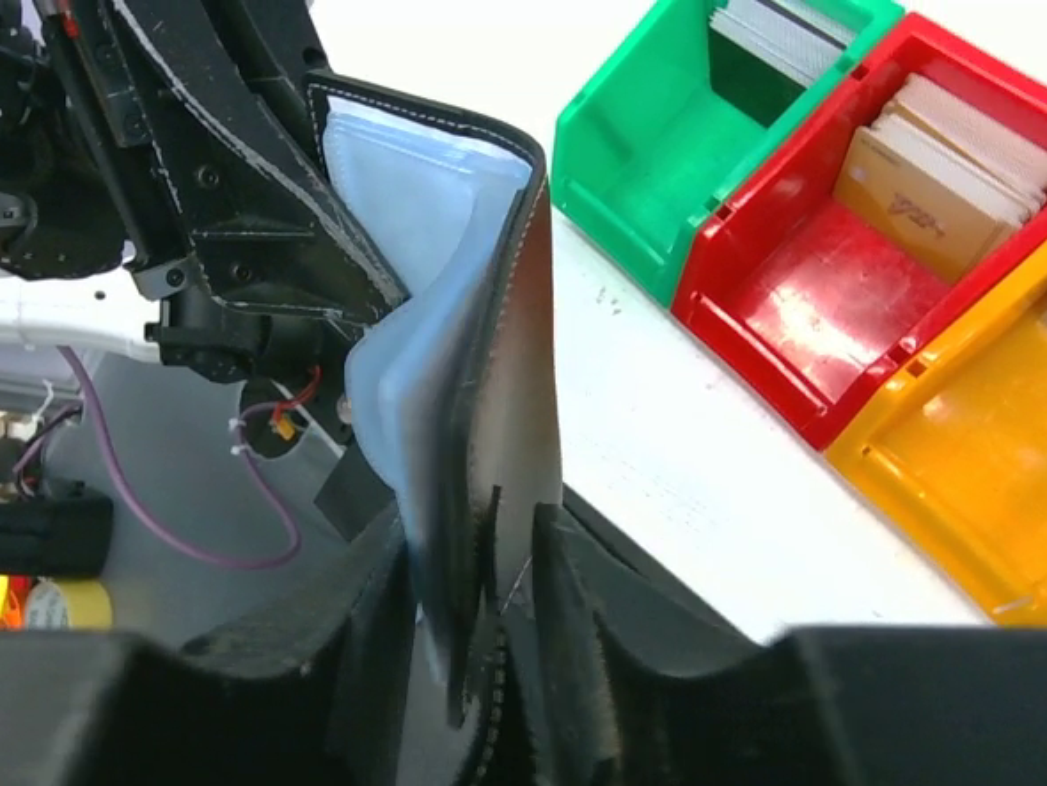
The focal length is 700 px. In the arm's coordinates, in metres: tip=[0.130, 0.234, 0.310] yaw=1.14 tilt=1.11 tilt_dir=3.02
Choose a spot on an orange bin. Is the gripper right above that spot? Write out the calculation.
Orange bin: pixel (952, 448)
Going straight down, the gripper lands at: (755, 525)
Gap right in the image ~ 0.102 m
Gap up in the image ~ 0.040 m
Image right, in the arm's axes = (cos(yaw), sin(yaw)) = (cos(1.14), sin(1.14)) = (0.418, 0.909)
Image up, in the arm's axes = (-sin(yaw), cos(yaw)) = (-0.909, 0.418)
Move = gap right * image right + gap up * image up = 0.102 * (0.418, 0.909) + 0.040 * (-0.909, 0.418) = (0.006, 0.109) m
Target = tip + move = (0.130, 0.234) + (0.006, 0.109) = (0.136, 0.343) m
Length of the move = sqrt(0.006**2 + 0.109**2) = 0.109 m
Lined up (within 0.02 m)? 0.109 >= 0.02, so no
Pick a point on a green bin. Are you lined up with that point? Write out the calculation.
Green bin: pixel (653, 155)
Going straight down, the gripper lands at: (755, 525)
Gap right in the image ~ -0.052 m
Gap up in the image ~ 0.247 m
Image right, in the arm's axes = (cos(yaw), sin(yaw)) = (cos(1.14), sin(1.14)) = (0.418, 0.909)
Image up, in the arm's axes = (-sin(yaw), cos(yaw)) = (-0.909, 0.418)
Move = gap right * image right + gap up * image up = -0.052 * (0.418, 0.909) + 0.247 * (-0.909, 0.418) = (-0.246, 0.056) m
Target = tip + move = (0.130, 0.234) + (-0.246, 0.056) = (-0.116, 0.290) m
Length of the move = sqrt((-0.246)**2 + 0.056**2) = 0.252 m
Lined up (within 0.02 m)? 0.252 >= 0.02, so no
